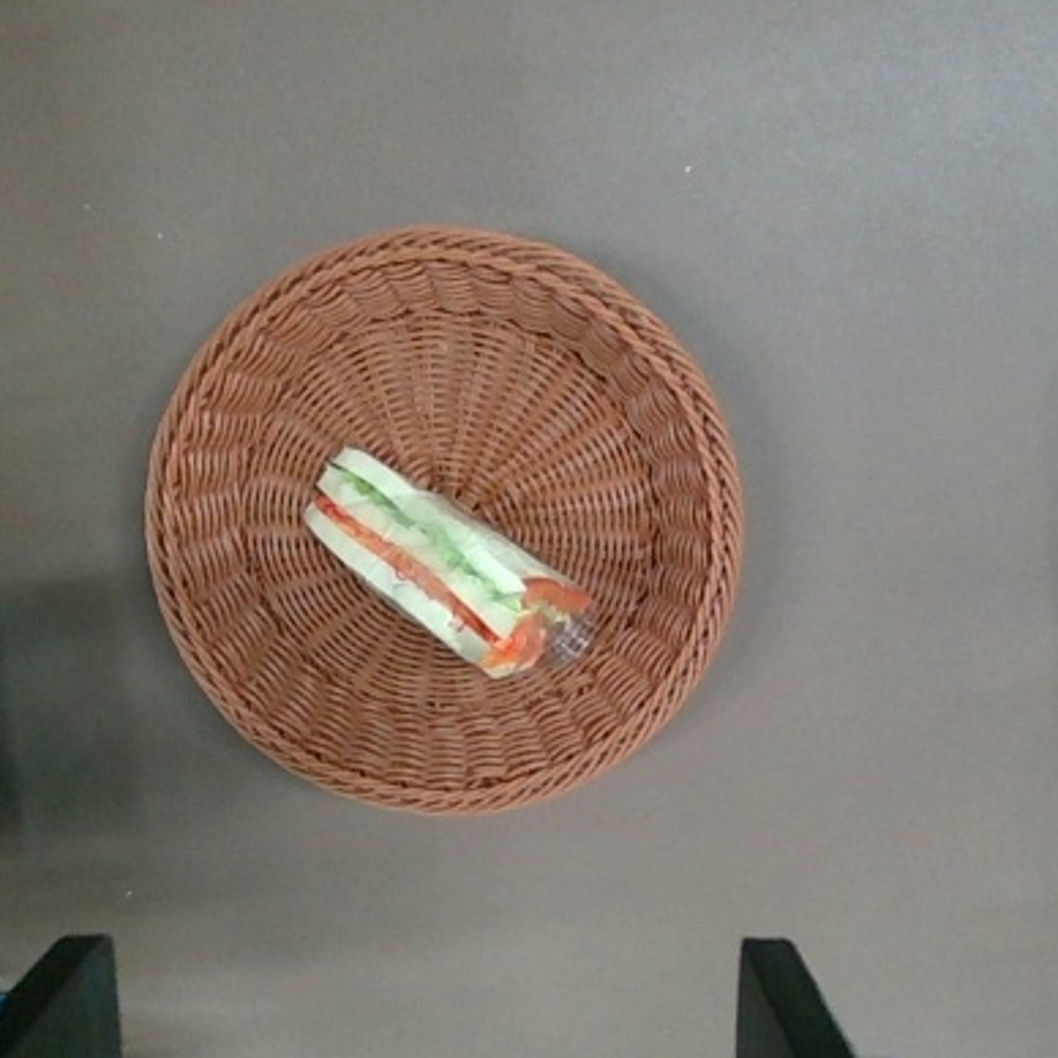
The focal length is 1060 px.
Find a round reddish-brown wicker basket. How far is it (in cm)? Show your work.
Pixel: (235, 437)
Endpoints: (145, 522), (740, 522)
Size in the image = 740 - 145 = 595 px
Actual size: about 29.1 cm
Distance from the camera = focal length * actual size / size in the image = 1060 * 29.1 / 595 = 51.8 cm
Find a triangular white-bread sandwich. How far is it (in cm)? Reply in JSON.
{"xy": [448, 557], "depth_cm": 47.7}
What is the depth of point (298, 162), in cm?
52.5
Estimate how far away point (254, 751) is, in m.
0.614
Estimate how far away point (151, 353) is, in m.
0.552
